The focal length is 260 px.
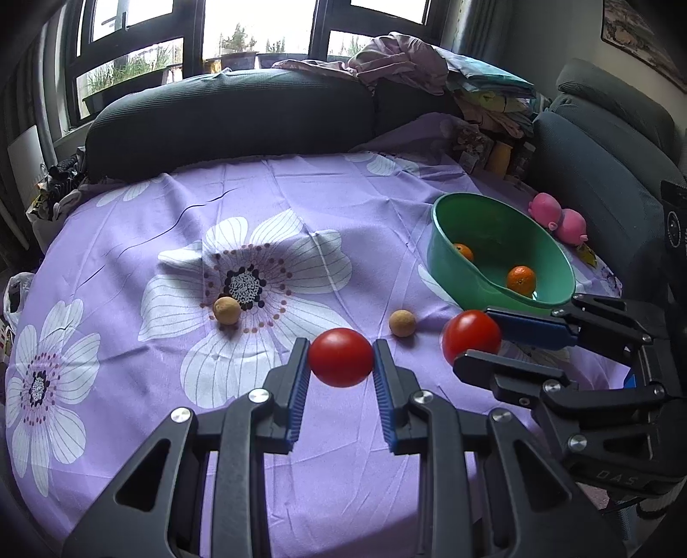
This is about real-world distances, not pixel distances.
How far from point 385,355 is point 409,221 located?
1.027 feet

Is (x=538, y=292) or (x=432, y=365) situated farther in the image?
(x=538, y=292)

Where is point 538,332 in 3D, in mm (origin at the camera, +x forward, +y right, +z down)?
(110, 102, 27)

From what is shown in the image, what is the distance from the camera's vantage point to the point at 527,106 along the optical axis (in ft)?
1.978

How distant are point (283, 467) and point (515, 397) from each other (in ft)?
0.504

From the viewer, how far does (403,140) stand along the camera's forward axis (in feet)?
1.963

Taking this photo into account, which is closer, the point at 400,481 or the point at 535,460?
the point at 535,460

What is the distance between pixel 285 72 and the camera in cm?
49.6

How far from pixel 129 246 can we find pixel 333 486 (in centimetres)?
37.3

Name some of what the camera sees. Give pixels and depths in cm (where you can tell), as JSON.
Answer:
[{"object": "purple flowered cloth", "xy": [129, 240], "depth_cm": 28.7}, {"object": "dark sofa bolster", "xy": [232, 116], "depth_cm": 46.3}, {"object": "grey armchair", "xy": [601, 142]}, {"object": "red tomato", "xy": [340, 357], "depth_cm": 10.3}]

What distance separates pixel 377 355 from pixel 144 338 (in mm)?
208

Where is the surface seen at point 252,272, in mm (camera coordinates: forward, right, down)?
(268, -98, -9)

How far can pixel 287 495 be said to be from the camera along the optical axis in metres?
0.127

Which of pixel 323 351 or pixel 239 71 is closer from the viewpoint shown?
pixel 323 351

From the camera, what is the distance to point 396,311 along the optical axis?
25.3 cm

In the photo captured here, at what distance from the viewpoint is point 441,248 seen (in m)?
0.254

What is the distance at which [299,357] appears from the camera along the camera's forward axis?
0.102 meters

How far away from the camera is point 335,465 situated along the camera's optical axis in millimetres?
152
